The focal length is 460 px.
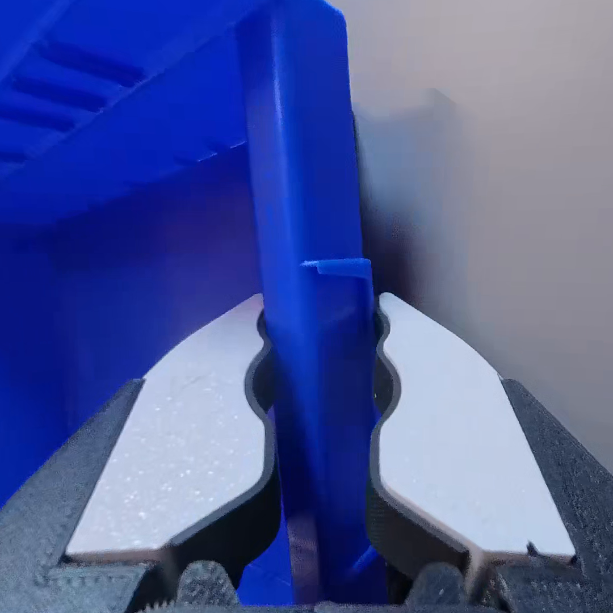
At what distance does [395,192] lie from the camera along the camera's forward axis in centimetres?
14.4

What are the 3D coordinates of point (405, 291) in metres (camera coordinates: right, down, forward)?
(0.032, -0.005, 0.144)

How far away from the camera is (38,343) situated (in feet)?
1.057

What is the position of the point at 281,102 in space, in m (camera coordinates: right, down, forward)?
(-0.005, -0.043, 0.099)

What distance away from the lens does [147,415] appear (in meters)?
0.085

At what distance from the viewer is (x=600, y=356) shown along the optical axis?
4.30 inches

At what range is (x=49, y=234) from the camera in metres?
0.323

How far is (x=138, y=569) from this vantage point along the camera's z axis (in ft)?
0.196

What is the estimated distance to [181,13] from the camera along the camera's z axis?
107mm

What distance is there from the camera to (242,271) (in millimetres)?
189

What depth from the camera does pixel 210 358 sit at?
101 millimetres

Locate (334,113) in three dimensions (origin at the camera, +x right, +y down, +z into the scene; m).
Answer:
(0.007, -0.045, 0.110)
